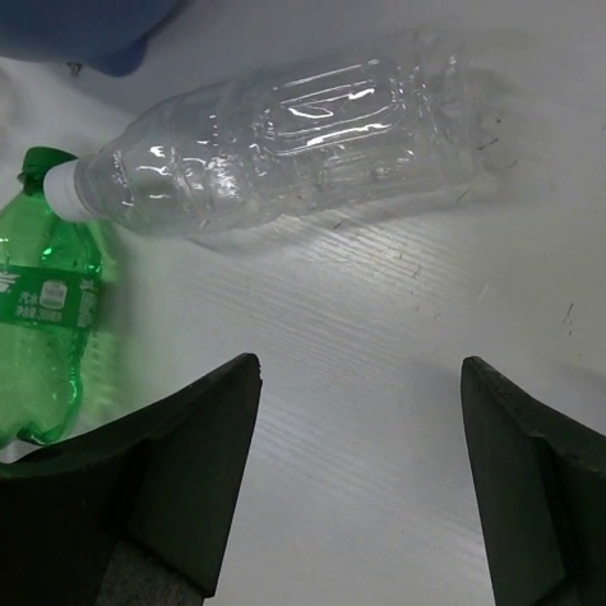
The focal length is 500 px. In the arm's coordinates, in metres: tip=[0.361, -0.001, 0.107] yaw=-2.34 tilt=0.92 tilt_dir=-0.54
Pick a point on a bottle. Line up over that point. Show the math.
Bottle: at (29, 281)
Going straight down, the gripper lands at: (419, 346)
Gap right in the picture ≈ -0.187 m
Gap up in the picture ≈ 0.029 m
Picture right, in the arm's axes = (cos(yaw), sin(yaw)) = (cos(-2.34), sin(-2.34)) = (-0.696, -0.718)
Picture up, in the arm's axes = (-sin(yaw), cos(yaw)) = (0.718, -0.696)
Move = gap right * picture right + gap up * picture up = -0.187 * (-0.696, -0.718) + 0.029 * (0.718, -0.696) = (0.151, 0.114) m
New position = tip + move = (0.361, -0.001) + (0.151, 0.114) = (0.512, 0.113) m
Length of the move = sqrt(0.151^2 + 0.114^2) = 0.189 m
Lined up to begin with (within 0.02 m)? 0.189 >= 0.02, so no
